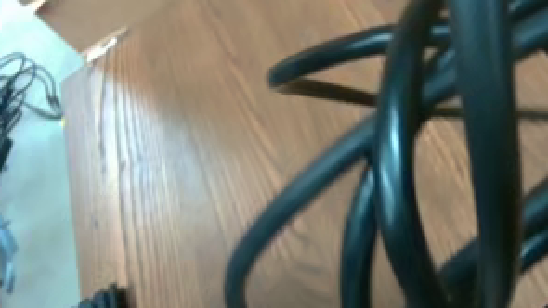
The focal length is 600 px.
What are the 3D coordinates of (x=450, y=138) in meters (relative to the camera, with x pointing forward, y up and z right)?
(0.531, 0.014, 0.158)

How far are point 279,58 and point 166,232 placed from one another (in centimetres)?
23.5

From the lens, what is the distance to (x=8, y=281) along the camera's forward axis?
2.04m

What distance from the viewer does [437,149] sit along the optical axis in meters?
0.53

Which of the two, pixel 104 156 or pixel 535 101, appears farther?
pixel 104 156

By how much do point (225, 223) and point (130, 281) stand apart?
12.2 centimetres

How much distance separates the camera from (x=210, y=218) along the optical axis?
62.7 cm

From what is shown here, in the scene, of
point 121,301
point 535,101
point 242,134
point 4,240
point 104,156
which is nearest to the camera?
point 535,101

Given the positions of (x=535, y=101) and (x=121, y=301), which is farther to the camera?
(x=121, y=301)

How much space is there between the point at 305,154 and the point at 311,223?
0.08m

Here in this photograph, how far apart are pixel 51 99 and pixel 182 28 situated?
1.84m

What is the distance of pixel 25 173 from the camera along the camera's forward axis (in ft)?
7.63

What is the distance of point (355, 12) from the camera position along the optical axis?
680mm

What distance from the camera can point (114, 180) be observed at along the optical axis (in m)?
0.74

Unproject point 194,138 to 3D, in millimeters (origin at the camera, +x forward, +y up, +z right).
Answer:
(704, 17, -89)

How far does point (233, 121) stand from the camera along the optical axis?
27.02 inches

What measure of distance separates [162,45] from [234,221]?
32.9cm

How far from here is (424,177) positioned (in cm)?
52.3

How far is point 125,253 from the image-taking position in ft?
2.17

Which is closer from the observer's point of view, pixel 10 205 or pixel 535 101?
pixel 535 101

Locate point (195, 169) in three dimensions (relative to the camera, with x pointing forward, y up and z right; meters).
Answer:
(0.676, -0.019, -0.084)

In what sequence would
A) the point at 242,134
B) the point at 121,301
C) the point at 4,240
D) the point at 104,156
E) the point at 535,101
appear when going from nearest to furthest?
the point at 535,101 → the point at 121,301 → the point at 242,134 → the point at 104,156 → the point at 4,240

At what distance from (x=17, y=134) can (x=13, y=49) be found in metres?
0.58
